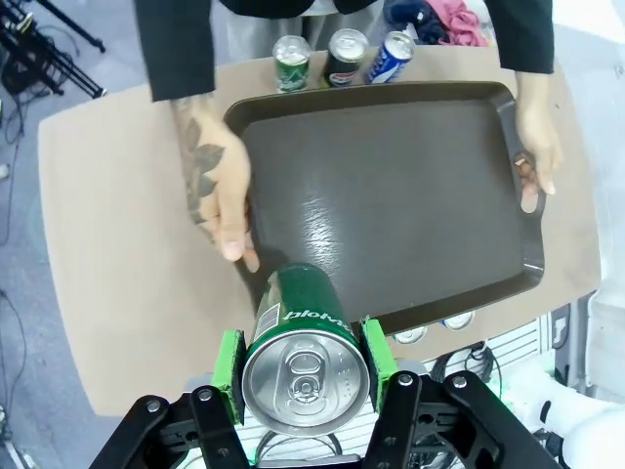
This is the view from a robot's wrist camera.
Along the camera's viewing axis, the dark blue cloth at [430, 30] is 133.7 centimeters out.
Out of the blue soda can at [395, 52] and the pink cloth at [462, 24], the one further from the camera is the pink cloth.
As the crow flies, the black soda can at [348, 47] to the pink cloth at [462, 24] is 134.7 centimeters.
